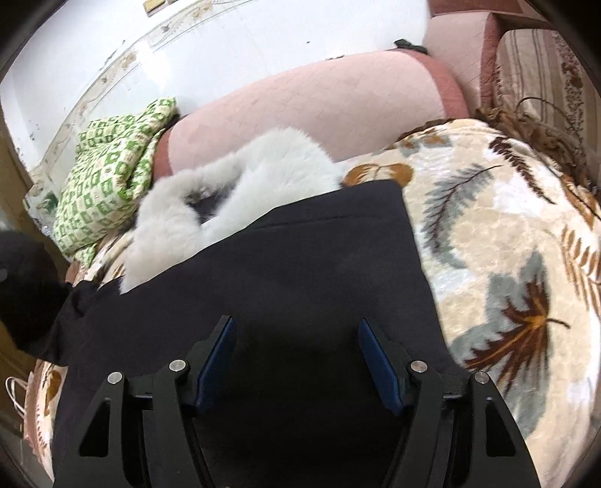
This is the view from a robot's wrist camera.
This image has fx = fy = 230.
What's the z-distance of the spot at pixel (444, 382) from the camera? Tell me briefly.
Maybe 6.6cm.
What distance separates the spot at pixel (181, 179) from the camera? Tell me briefly.
Depth: 33.6cm.
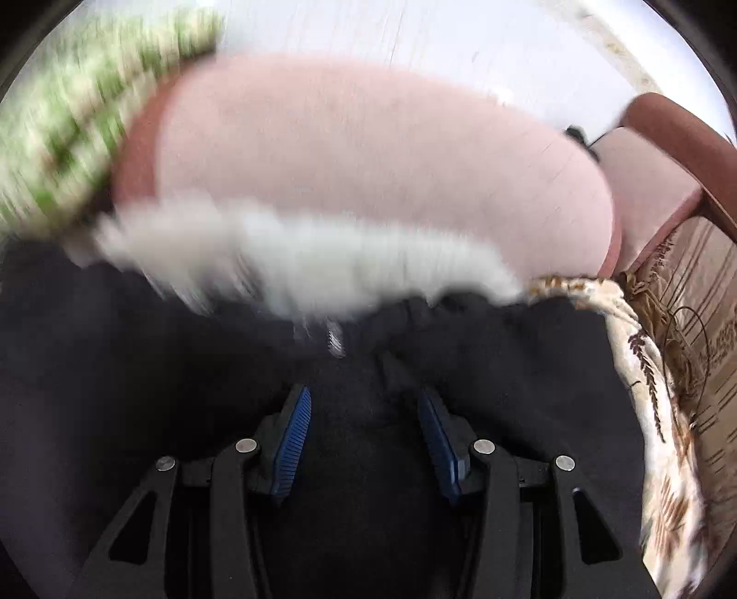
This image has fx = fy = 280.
What's the z-distance of the spot at pixel (589, 203) from the camera? Tell me briefly.
Maybe 29.1cm.
What distance separates the spot at pixel (543, 214) from the camera? Tell me briefly.
Depth: 28.4cm.
